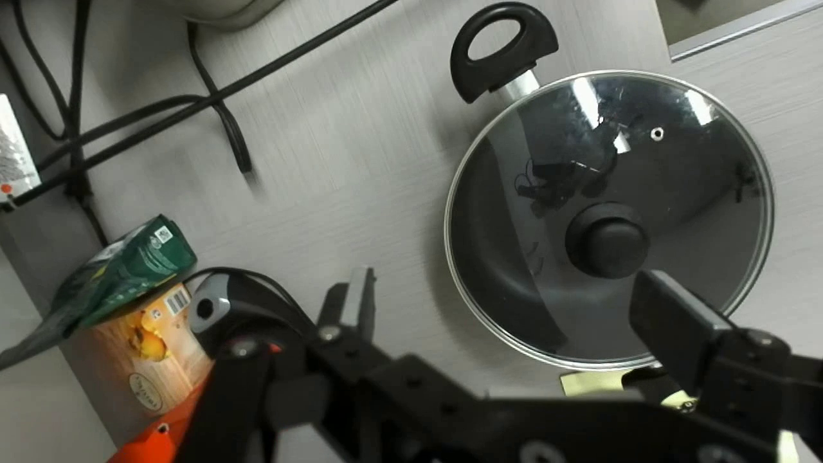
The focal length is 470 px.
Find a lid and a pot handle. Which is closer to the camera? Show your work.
Lid: at (514, 257), depth ≈ 42.4 cm
Pot handle: at (540, 36), depth ≈ 35.6 cm
Comparison: 35.6 < 42.4
Closer: pot handle
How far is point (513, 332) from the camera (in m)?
0.443
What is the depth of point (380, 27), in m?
0.480
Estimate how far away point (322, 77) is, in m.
0.504
